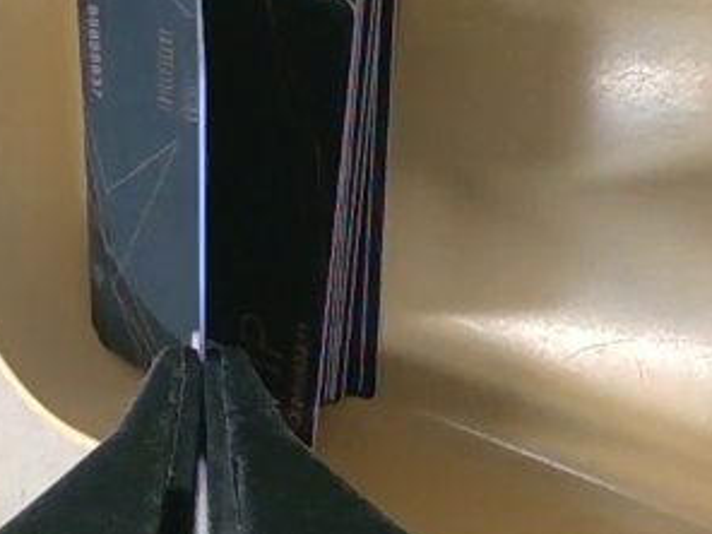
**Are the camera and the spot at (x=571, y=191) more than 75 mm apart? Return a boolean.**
True

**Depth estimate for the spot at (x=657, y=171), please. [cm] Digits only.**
15.8

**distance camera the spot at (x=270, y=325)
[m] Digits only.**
0.171

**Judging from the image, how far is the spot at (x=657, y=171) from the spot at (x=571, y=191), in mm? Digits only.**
14

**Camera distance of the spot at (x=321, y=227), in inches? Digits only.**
6.6

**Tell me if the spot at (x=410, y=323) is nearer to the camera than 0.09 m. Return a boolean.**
False

